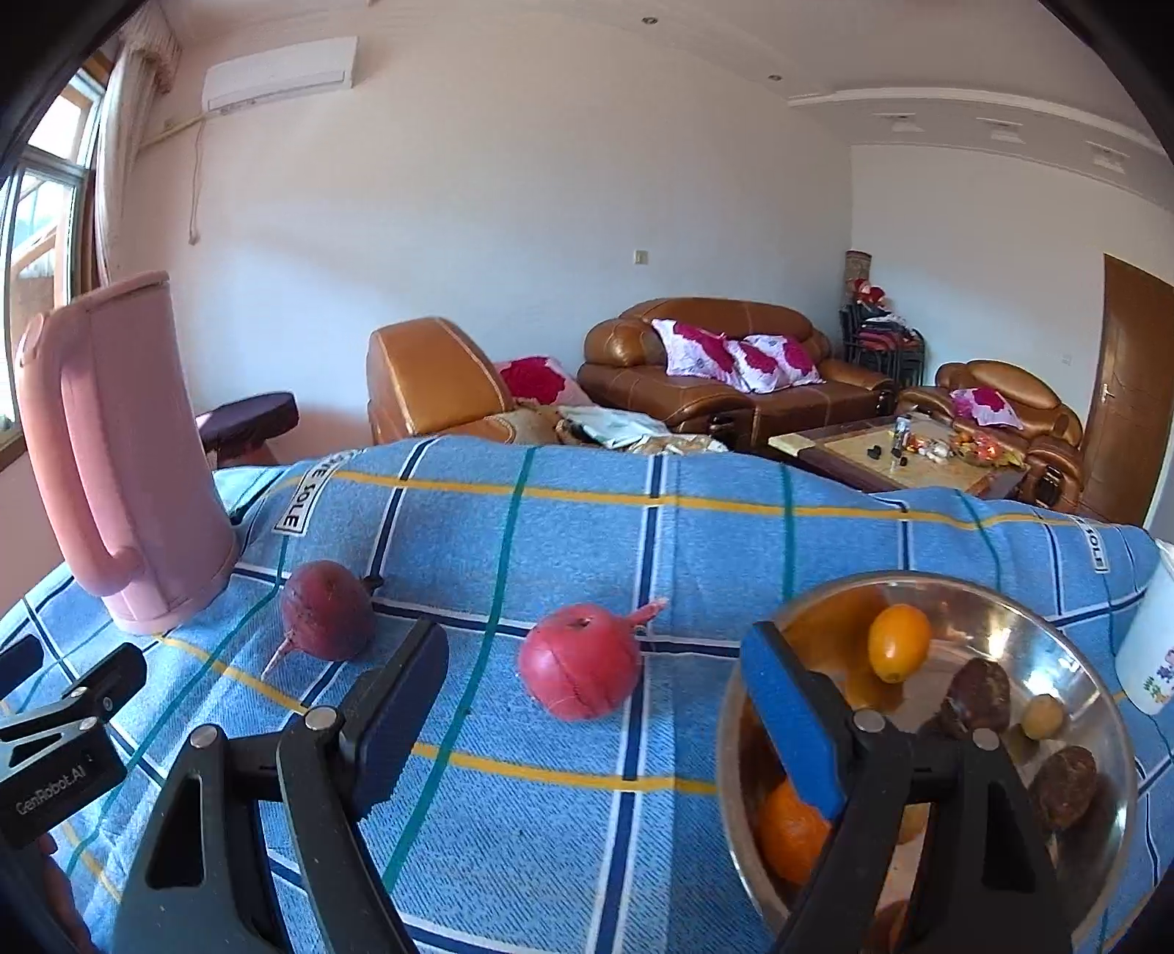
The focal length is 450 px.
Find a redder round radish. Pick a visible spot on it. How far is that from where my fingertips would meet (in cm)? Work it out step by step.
Where the fingertips would meet: at (596, 629), depth ≈ 12.9 cm
Redder round radish: at (580, 661), depth ≈ 16.3 cm
Forward = object depth - fingertip depth = 16.3 - 12.9 = 3.4 cm
Right of the fingertips ≈ -0.5 cm
Down from the fingertips ≈ 2.2 cm
Total distance = √(forward² + right² + down²) = √(3.4² + (-0.5)² + 2.2²) = 4.1 cm
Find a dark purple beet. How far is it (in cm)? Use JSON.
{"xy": [329, 611], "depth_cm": 18.5}
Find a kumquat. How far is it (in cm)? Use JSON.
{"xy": [899, 643], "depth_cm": 17.9}
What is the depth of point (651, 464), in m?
0.265
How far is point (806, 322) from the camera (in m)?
3.057
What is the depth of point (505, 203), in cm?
197.9
